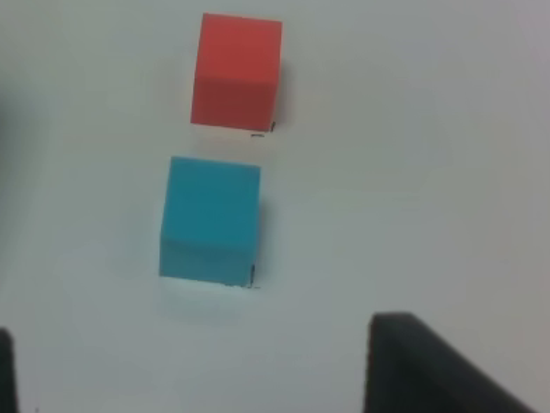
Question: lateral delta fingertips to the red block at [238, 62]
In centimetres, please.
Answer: Around 4.7 centimetres right.

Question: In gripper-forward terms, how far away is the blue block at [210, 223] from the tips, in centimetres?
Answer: Around 22.6 centimetres forward.

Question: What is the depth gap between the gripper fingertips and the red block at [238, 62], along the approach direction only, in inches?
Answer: Estimated 11.7 inches.

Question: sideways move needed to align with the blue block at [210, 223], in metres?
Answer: Just about 0.028 metres right.

